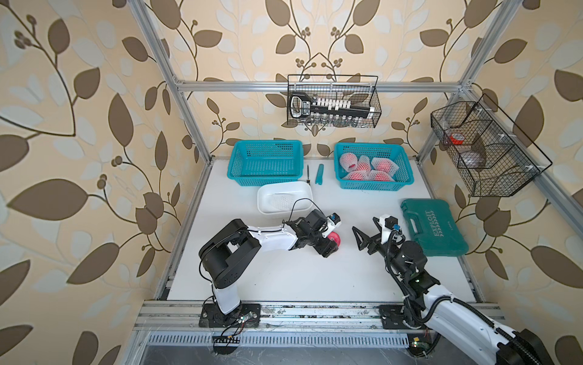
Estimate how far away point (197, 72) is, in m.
0.912
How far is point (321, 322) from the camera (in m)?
0.744
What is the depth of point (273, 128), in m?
1.111
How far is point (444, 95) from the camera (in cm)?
98.4
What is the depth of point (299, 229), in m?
0.691
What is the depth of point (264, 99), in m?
1.000
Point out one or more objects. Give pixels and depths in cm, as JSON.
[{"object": "aluminium base rail", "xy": [161, 323], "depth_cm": 73.9}, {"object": "back black wire basket", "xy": [317, 100], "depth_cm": 82.6}, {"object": "green tool case", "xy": [434, 227], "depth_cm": 90.4}, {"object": "red tape roll", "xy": [457, 139], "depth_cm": 82.0}, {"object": "teal knife sheath", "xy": [319, 176], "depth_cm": 115.6}, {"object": "black white tool set", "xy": [302, 104], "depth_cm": 84.7}]
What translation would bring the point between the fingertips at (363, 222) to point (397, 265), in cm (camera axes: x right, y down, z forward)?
6.7, 10.6, -12.7
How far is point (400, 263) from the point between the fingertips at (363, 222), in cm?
18.9
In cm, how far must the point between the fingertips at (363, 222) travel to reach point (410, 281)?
23.2
